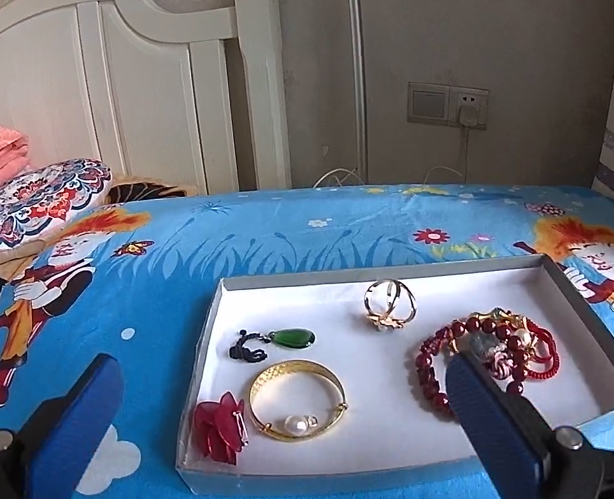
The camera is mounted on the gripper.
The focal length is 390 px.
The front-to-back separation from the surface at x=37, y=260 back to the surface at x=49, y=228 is 18 centimeters.
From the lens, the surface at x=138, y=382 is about 26 centimeters away.
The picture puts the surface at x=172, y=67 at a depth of 79 centimeters.
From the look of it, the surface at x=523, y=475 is 6 centimeters from the camera.
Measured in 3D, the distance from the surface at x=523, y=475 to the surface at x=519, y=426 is 1 centimeter.
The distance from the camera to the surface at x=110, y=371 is 10 centimeters.
